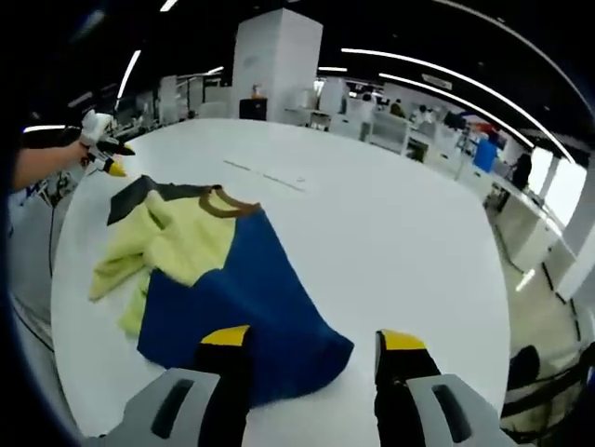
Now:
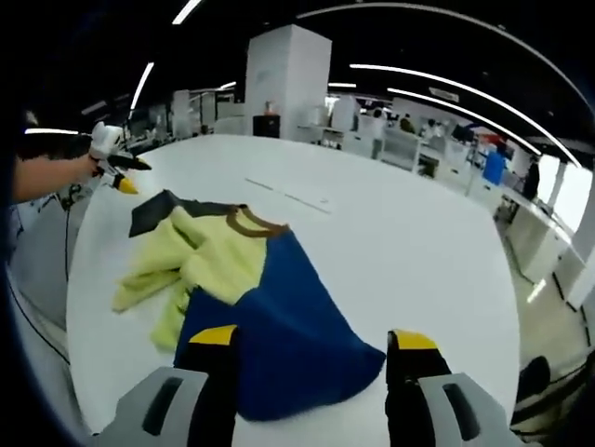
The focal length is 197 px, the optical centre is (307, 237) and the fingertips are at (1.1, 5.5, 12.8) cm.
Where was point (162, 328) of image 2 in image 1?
[129, 314]
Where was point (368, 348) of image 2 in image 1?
[336, 336]
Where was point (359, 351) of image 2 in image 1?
[327, 339]
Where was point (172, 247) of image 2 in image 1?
[143, 232]
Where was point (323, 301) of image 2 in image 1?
[292, 284]
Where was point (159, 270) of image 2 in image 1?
[128, 255]
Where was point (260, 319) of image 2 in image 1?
[220, 303]
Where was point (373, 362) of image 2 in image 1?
[340, 352]
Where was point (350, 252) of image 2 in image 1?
[324, 232]
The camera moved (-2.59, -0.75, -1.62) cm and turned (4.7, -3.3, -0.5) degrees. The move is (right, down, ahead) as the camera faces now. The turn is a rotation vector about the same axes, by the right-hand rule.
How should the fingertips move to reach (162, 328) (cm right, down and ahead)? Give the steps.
Match in image 1: (129, 314)
Lens distortion: too large to triangulate
Depth by eye ≈ 16.1 cm
Right of the camera ≈ -16.4 cm
Down from the camera ≈ 10.3 cm
Offset = (right, down, depth) − fingertips = (-16.4, 10.3, 16.1) − (1.1, 5.5, 12.8) = (-17.5, 4.8, 3.3) cm
Between the fingers? no
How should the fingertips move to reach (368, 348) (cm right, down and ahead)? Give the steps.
Match in image 1: (336, 336)
Lens distortion: too large to triangulate
Depth by eye ≈ 15.2 cm
Right of the camera ≈ 5.5 cm
Down from the camera ≈ 10.0 cm
Offset = (right, down, depth) − fingertips = (5.5, 10.0, 15.2) − (1.1, 5.5, 12.8) = (4.4, 4.5, 2.4) cm
Between the fingers? no
